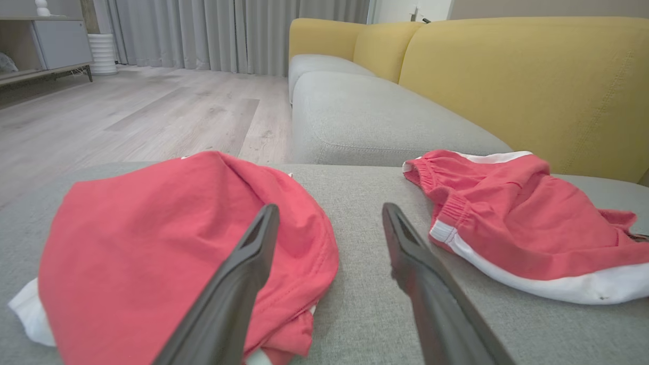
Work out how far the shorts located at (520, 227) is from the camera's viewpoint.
I'd estimate 24.0 cm.
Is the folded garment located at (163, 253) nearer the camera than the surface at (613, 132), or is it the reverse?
Should be the folded garment located at (163, 253).
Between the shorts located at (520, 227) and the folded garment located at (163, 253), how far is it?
About 29.6 cm, straight-line.
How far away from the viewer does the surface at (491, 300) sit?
18.2 cm or so.
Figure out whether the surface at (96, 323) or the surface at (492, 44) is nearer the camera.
The nearer one is the surface at (96, 323).
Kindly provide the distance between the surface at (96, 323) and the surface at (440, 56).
About 133.8 cm, straight-line.
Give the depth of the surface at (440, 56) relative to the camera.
That's 113.3 cm.
